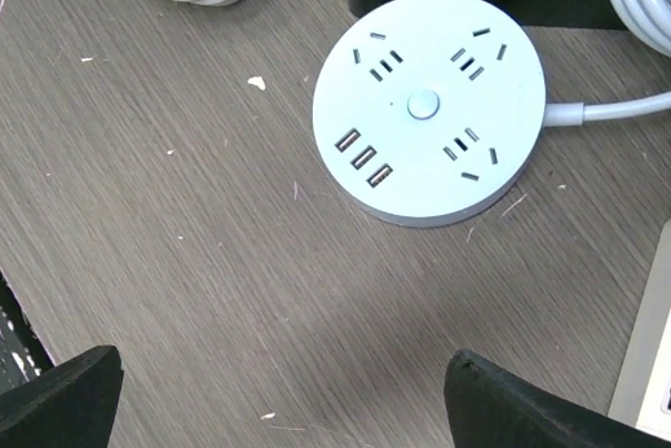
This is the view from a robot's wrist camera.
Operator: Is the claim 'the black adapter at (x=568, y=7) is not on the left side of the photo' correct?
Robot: yes
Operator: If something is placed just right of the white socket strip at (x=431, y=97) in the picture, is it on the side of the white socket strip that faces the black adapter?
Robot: yes
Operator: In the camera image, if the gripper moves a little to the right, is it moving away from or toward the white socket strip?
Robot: toward
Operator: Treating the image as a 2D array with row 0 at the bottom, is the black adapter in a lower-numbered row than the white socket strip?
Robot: no
